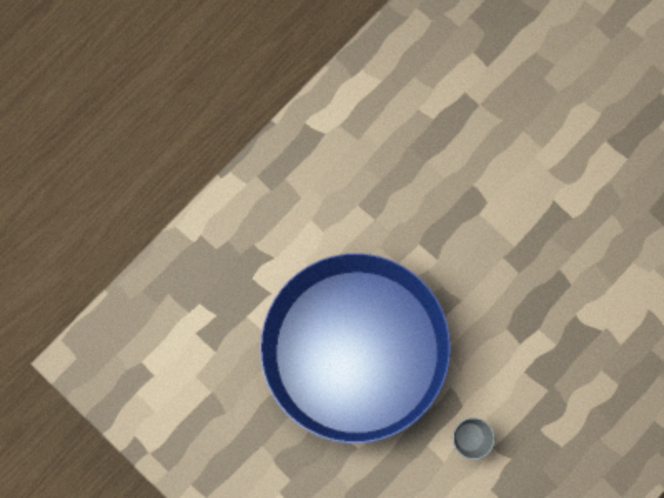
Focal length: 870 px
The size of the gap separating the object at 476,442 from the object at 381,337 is 45 mm.
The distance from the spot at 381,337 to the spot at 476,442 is 186 mm.
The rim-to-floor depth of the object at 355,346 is 92 mm.
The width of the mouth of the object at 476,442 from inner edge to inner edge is 49 mm.
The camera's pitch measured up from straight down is 11°.
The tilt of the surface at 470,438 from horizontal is 1°.
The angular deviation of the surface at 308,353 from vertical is 90°.
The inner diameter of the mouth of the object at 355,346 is 229 mm.
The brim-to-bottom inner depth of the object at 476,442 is 47 mm.
